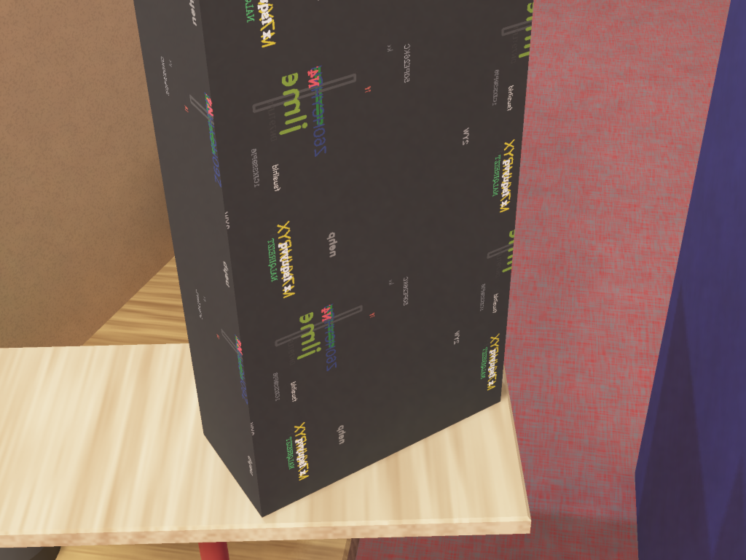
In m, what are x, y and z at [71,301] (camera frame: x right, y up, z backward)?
(-0.176, -0.012, -0.620)

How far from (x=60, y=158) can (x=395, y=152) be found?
34.9 cm

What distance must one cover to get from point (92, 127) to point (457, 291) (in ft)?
1.12

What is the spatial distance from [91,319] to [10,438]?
0.29 meters

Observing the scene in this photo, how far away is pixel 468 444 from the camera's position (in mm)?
351

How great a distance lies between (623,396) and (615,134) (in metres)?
0.79

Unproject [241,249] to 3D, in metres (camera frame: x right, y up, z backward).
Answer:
(-0.033, 0.008, -0.266)

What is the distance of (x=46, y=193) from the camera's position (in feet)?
1.89

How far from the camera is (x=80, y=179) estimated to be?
0.60m

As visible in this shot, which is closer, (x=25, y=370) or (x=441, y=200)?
(x=441, y=200)

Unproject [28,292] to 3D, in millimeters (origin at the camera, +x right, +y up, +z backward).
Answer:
(-188, -7, -583)

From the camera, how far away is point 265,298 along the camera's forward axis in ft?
0.92

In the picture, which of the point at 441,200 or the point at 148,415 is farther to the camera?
the point at 148,415

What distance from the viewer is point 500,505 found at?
0.33 m

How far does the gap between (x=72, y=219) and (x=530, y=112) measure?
5.984ft

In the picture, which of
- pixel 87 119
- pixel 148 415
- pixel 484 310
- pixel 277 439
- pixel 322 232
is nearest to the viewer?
pixel 322 232

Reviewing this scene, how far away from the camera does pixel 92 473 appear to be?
344 mm

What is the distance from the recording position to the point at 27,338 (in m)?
0.59

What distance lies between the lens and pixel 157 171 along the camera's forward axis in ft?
2.19

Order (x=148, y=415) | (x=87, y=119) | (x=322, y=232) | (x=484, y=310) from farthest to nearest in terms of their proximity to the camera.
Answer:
1. (x=87, y=119)
2. (x=148, y=415)
3. (x=484, y=310)
4. (x=322, y=232)

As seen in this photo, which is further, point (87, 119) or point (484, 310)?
point (87, 119)

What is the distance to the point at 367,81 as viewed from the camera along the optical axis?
260 mm
